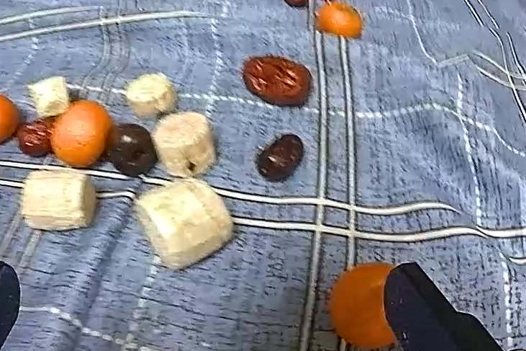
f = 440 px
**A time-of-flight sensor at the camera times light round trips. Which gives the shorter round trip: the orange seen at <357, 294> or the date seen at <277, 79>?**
the orange

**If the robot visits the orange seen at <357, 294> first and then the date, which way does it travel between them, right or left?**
left

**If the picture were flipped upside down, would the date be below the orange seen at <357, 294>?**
yes

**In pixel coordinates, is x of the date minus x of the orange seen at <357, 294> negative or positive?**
negative

